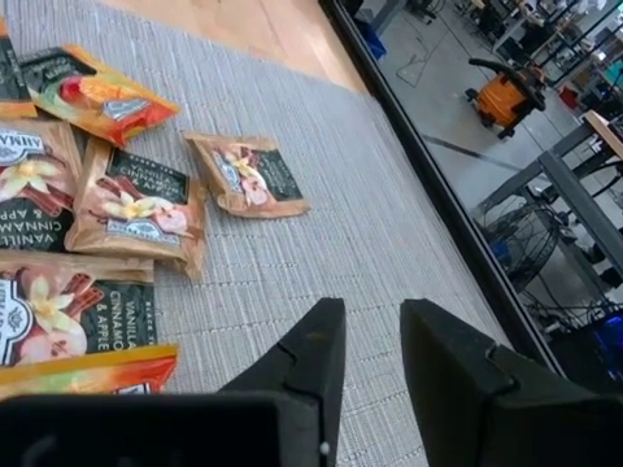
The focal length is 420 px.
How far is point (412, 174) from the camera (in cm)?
42.4
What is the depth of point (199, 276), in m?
0.21
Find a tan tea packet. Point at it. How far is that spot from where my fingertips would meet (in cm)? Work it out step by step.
Where the fingertips would meet: at (372, 307), depth ~ 10.9 cm
Tan tea packet: at (140, 201), depth ~ 21.2 cm
Forward = object depth - fingertip depth = 21.2 - 10.9 = 10.3 cm
Right of the fingertips ~ -10.7 cm
Down from the fingertips ~ -3.6 cm
Straight-line distance = sqrt(forward**2 + right**2 + down**2) = sqrt(10.3**2 + (-10.7)**2 + (-3.6)**2) = 15.3 cm
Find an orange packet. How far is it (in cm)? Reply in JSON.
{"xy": [83, 91], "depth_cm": 22.8}
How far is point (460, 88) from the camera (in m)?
3.84
